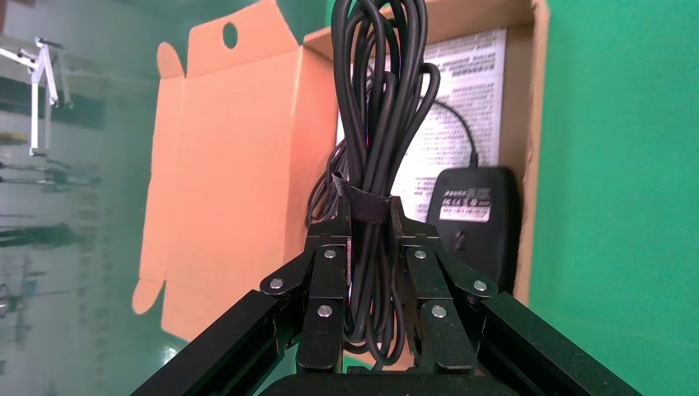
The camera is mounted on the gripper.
Input: Depth check: which is nearer the camera, the white printed leaflet at [462, 106] or the spot at [599, 299]?
Output: the spot at [599, 299]
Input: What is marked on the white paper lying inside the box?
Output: Lines of dark printed text
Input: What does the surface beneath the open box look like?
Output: The open box is on a plain green surface.
Input: Estimate, in the real 3D scene, the distance from the spot at [657, 208] to the spot at [651, 221]. In centimeters, please.
Output: around 0.7 centimetres
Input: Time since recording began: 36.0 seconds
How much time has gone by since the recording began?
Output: 36.0 seconds have gone by since the recording began.
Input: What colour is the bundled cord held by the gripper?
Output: The bundled cord is black.
